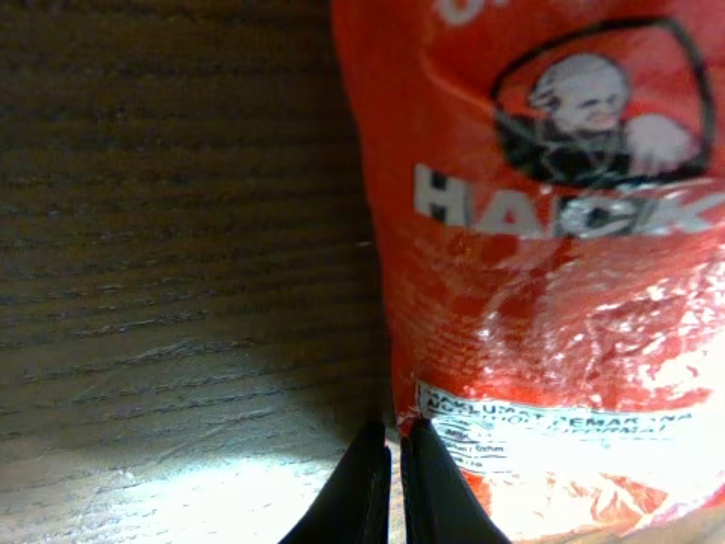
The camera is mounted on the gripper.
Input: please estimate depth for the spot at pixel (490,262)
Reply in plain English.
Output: 6.6 centimeters, roughly.
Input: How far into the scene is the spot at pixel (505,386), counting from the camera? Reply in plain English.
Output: The depth is 7.9 centimeters.
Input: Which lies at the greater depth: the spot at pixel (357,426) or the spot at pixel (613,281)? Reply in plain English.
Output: The spot at pixel (357,426), by depth.
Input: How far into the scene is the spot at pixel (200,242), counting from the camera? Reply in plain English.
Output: It's roughly 6.6 centimeters from the lens.
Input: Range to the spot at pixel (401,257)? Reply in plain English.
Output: Roughly 6.8 centimeters from the viewpoint.
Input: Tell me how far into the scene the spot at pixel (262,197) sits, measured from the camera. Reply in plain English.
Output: I'd say 6.5 centimeters.
